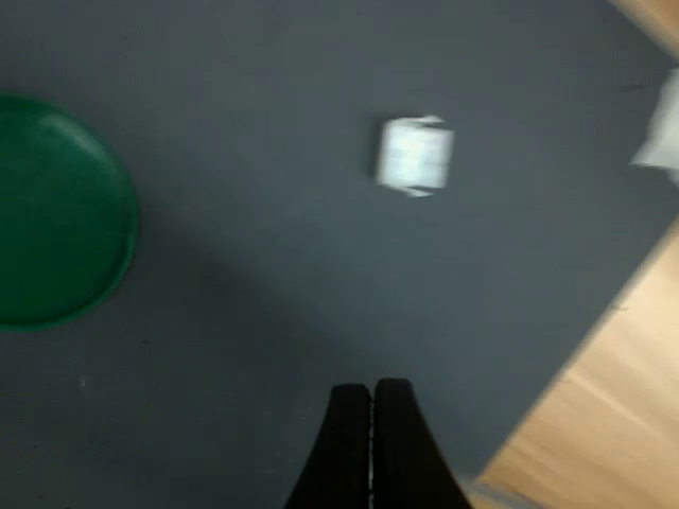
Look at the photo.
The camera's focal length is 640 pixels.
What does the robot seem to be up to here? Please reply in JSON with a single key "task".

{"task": "possibly reaching for the small white object, perhaps to move it to the round green item"}

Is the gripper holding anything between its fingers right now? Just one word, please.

No

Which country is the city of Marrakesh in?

Marrakesh is in Morocco.

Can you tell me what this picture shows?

A dark gripper points at a dark grey surface holding a small white, boxy object and a round green dish-like item, with light wood visible at the right.

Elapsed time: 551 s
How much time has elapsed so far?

551 seconds

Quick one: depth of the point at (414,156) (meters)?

The point at (414,156) sits 0.251 m from the camera.

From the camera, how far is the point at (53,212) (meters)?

Measured from the camera, the point at (53,212) is 0.244 m away.

